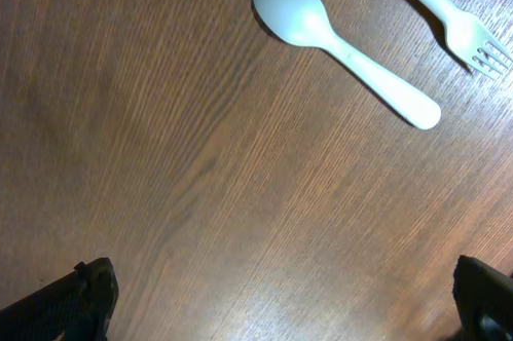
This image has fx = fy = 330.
(1) Is a rightward sweep from the image centre the one that risks meeting the fork at pixel (472, 42)?
A) no
B) yes
Solution: B
(2) Moving the center of a region of interest from the fork at pixel (472, 42) over to the white spoon at pixel (290, 7), is the horizontal move to the right or left?
A) right
B) left
Solution: B
